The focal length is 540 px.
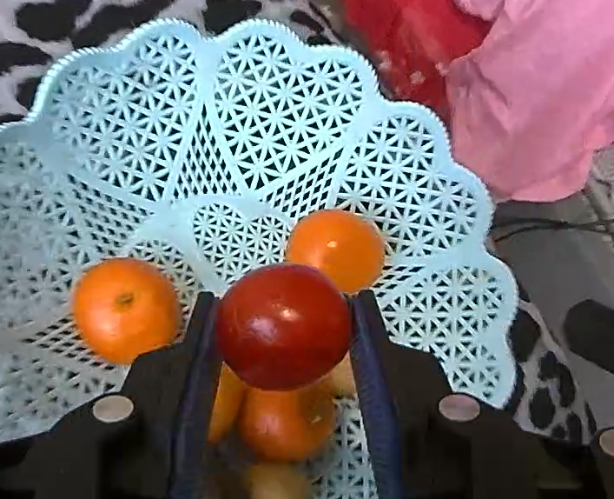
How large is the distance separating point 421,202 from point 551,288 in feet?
3.181

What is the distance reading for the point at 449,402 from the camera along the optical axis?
0.084m

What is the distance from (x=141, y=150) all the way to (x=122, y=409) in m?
0.152

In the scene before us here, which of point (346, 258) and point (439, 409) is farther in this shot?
point (346, 258)

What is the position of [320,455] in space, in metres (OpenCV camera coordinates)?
(0.006, 0.087, 0.214)

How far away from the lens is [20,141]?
0.529 feet

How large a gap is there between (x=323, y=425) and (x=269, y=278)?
4.05 inches

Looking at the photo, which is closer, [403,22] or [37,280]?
[37,280]

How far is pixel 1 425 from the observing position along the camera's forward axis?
137 millimetres

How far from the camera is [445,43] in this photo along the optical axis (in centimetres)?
96.2

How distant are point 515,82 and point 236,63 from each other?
81.2 cm

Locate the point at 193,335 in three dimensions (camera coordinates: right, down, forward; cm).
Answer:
(-2.2, 1.8, 10.4)

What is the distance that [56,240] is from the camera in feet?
0.620

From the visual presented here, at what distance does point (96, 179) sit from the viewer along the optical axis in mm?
200

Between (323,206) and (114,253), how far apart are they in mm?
98

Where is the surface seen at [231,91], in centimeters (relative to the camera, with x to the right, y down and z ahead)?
(-3.2, -6.7, 22.0)

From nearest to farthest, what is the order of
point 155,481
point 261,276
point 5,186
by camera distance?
point 155,481
point 261,276
point 5,186

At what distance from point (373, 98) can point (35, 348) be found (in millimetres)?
172

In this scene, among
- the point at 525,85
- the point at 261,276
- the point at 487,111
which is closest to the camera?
the point at 261,276

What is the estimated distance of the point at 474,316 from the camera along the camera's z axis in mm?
228

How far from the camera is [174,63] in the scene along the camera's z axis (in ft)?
0.653

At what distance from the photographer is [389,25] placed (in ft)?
3.408

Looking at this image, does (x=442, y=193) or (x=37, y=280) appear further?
(x=442, y=193)
